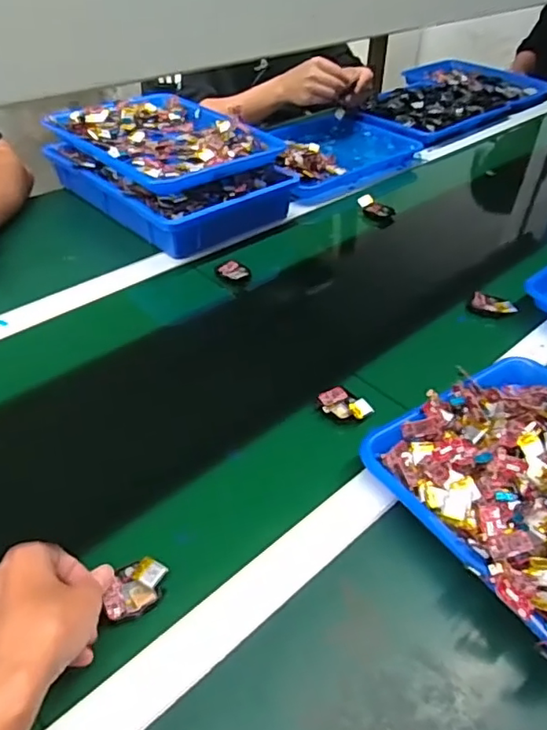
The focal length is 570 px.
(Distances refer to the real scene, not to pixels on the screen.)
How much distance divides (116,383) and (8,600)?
3.056 feet

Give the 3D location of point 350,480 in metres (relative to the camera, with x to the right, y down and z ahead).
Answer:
(0.069, 0.104, 0.513)

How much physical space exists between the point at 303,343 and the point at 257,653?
3.911 ft

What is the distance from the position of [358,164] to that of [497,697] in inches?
36.08

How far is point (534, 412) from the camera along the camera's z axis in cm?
51.0

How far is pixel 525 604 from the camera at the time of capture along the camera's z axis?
395mm

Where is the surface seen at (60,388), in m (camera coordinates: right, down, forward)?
(-0.433, 0.047, 1.157)

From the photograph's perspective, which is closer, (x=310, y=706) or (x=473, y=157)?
(x=310, y=706)

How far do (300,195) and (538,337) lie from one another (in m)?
0.437

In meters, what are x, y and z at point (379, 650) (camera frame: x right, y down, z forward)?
(0.074, 0.201, 0.401)

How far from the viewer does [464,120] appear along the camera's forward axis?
47.32 inches

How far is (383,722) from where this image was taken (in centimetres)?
36.3

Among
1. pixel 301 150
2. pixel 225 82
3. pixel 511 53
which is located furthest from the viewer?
pixel 511 53

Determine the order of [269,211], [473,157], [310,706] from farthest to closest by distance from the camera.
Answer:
[473,157]
[269,211]
[310,706]

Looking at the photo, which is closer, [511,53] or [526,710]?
[526,710]

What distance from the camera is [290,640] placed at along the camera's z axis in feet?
1.313

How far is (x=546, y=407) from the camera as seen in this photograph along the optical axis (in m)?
0.514

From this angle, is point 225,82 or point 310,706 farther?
point 225,82

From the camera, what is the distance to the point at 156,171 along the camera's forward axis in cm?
79.7

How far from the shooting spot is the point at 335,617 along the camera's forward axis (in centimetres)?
41.3

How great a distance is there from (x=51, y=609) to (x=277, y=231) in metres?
0.686

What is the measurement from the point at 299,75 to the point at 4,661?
3.487 ft

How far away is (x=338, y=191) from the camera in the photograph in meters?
0.990
